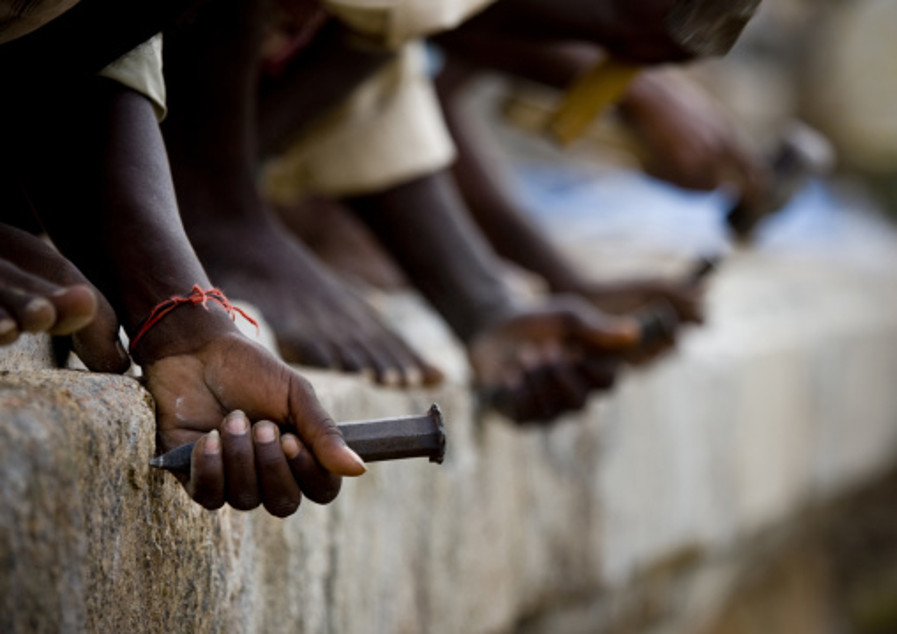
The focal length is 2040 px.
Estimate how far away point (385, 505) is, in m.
1.86
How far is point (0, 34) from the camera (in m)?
1.24
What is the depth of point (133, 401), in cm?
122.9
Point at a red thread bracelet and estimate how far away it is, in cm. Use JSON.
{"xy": [195, 301], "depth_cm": 127.7}
